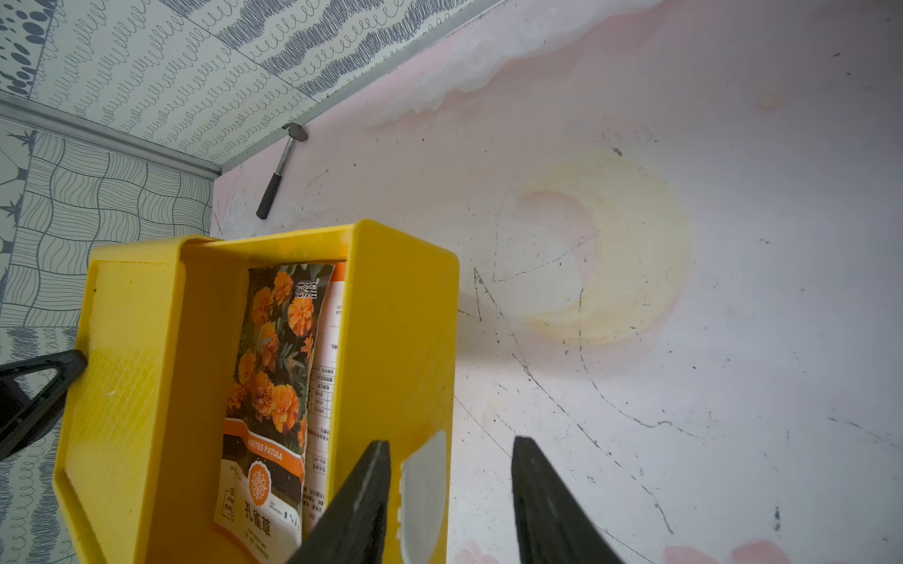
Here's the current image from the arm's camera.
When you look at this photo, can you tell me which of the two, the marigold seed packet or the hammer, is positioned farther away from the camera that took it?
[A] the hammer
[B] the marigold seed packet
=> A
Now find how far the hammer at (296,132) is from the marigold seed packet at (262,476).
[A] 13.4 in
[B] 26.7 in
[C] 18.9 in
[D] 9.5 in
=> C
